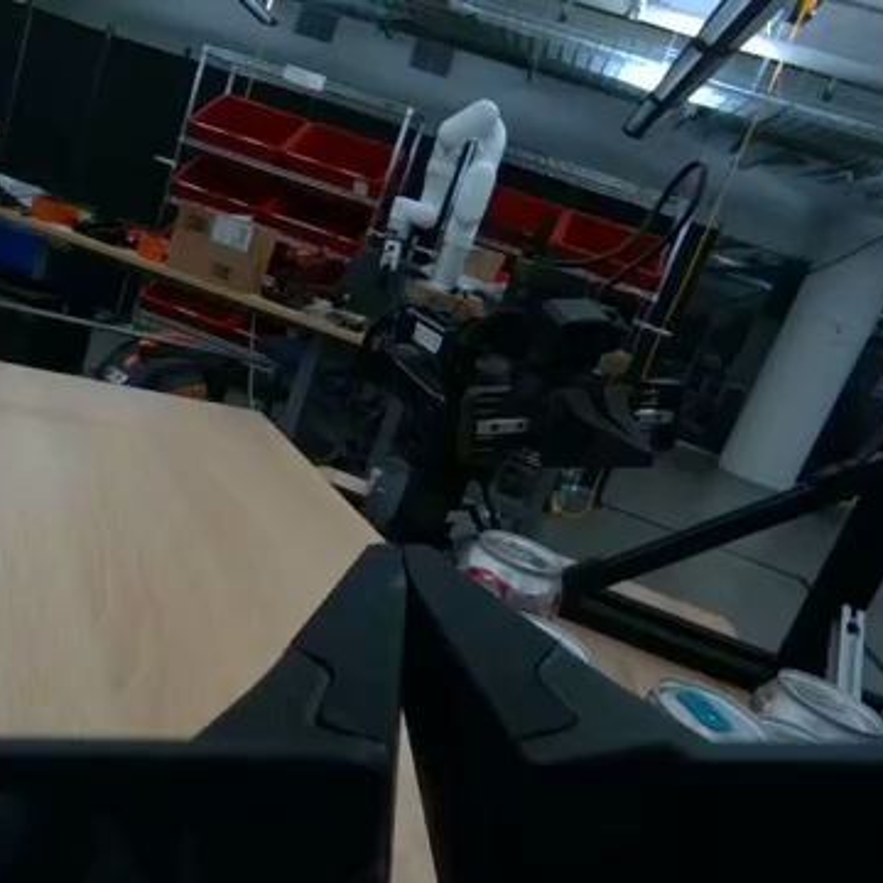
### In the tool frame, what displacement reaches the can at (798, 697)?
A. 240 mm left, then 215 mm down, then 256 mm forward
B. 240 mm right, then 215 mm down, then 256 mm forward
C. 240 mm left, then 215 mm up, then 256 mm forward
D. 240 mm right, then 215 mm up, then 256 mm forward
B

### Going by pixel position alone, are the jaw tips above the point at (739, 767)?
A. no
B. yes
B

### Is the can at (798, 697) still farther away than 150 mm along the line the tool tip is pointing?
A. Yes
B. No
A

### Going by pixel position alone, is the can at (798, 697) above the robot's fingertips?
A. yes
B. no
B

